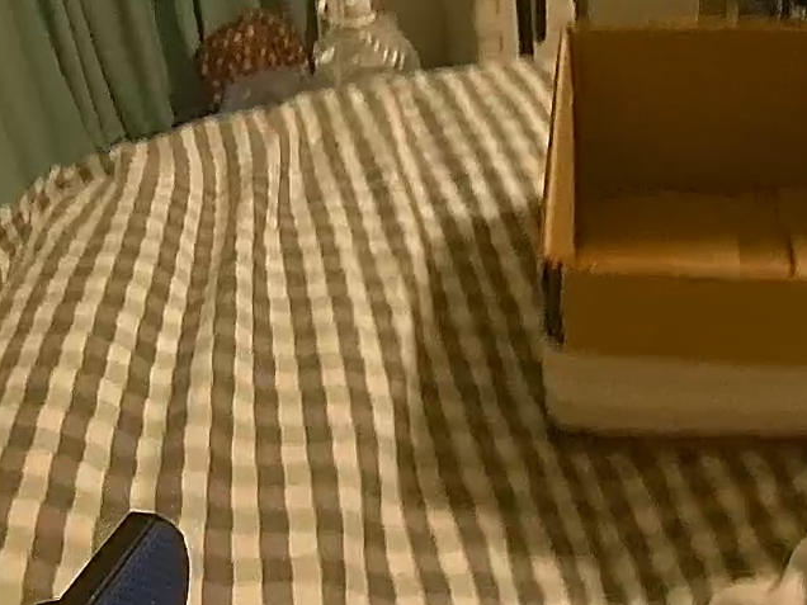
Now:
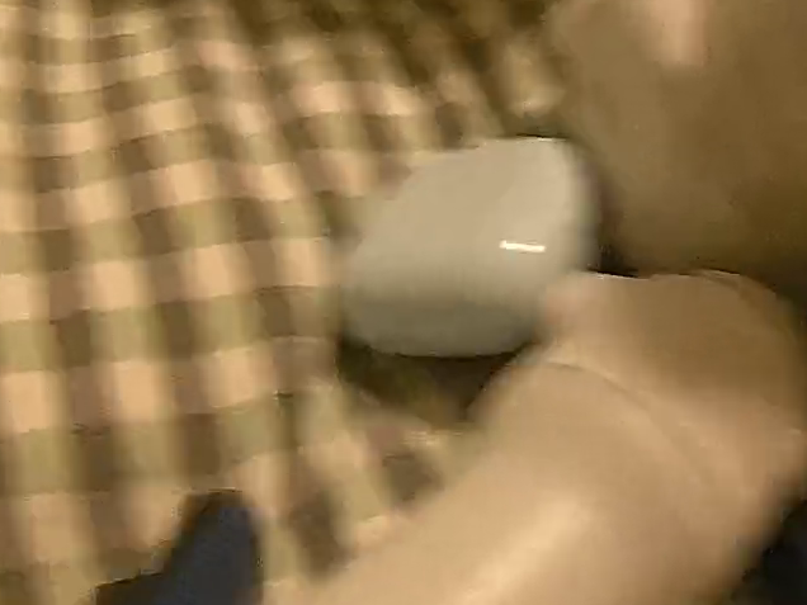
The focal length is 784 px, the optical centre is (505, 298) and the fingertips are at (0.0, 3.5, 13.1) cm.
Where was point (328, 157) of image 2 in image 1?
out of view
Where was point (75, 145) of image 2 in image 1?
out of view
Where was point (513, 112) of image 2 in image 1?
out of view
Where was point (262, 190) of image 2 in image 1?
out of view
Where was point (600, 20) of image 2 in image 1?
out of view
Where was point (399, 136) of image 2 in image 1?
out of view
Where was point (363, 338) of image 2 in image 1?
out of view
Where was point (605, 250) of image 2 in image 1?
out of view
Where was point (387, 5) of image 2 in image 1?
[600, 528]
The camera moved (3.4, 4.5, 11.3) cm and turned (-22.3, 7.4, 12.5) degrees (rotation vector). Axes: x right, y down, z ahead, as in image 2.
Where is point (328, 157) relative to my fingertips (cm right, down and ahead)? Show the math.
Match in image 1: out of view, so can't triangulate
Depth ≈ 15.6 cm
Right of the camera = (x - centre x) * depth / focal length = (328 - 505) * 15.6 / 784 = -3.5 cm
Down from the camera = (y - centre y) * depth / focal length = (157 - 298) * 15.6 / 784 = -2.8 cm
Offset = (right, down, depth) - fingertips = (-3.5, -2.8, 15.6) - (0.0, 3.5, 13.1) = (-3.5, -6.3, 2.5) cm
Between the fingers? no
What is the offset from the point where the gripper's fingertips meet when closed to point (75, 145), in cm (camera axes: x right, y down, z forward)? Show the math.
Match in image 1: out of view, so can't triangulate
Depth ≈ 13.6 cm
Right of the camera ≈ -8.5 cm
Down from the camera ≈ -3.0 cm
Offset = (right, down, depth) - fingertips = (-8.5, -3.0, 13.6) - (0.0, 3.5, 13.1) = (-8.5, -6.5, 0.5) cm
Between the fingers? no
